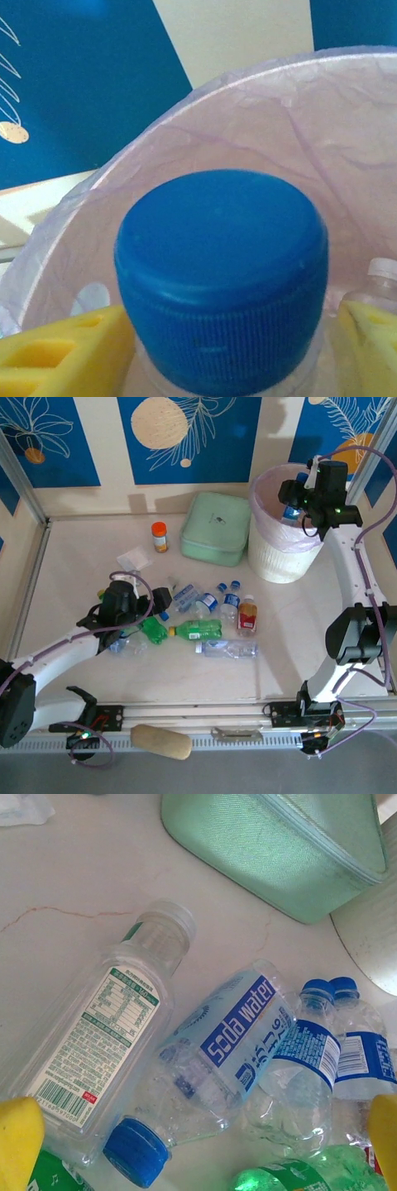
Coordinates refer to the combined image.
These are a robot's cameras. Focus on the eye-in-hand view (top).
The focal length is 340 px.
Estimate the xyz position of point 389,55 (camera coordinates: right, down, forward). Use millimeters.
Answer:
(96, -72, 164)

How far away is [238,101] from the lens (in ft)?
0.64

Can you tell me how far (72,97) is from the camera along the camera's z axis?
370 millimetres

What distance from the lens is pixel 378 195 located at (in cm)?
23.6

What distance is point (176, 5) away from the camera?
0.28 meters

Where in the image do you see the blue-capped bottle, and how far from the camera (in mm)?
(221, 277), 59 mm

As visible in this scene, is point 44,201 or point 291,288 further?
point 44,201

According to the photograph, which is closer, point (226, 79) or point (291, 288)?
point (291, 288)

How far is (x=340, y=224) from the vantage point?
0.28 m

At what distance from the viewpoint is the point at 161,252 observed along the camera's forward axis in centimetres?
6.6

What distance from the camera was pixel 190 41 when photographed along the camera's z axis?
30.8 centimetres

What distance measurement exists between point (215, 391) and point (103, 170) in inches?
5.53

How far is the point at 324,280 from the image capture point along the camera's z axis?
6.6 centimetres

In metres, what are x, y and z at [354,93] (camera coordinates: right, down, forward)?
(0.088, -0.059, 0.186)

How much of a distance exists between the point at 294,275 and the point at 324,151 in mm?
182

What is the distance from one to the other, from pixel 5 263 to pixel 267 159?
0.57 m

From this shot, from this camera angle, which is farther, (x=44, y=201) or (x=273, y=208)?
(x=44, y=201)

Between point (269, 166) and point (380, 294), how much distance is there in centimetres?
14.9
